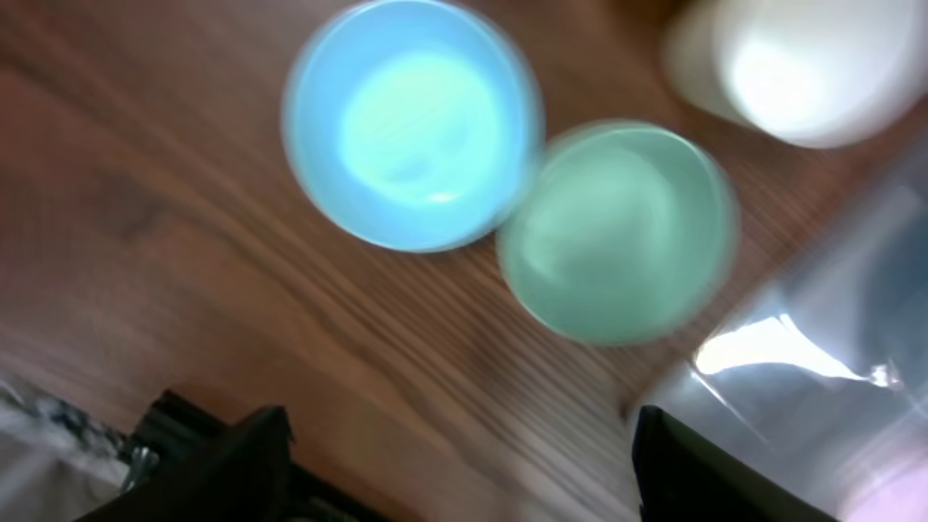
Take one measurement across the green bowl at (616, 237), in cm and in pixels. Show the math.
Actual size ≈ 11.9 cm
Opposite edges: (562, 334), (682, 138)
Size in the image = √((682 − 562)² + (334 − 138)²) = 230 px
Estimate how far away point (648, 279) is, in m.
0.287
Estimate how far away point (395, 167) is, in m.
0.280
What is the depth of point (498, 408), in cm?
33.6
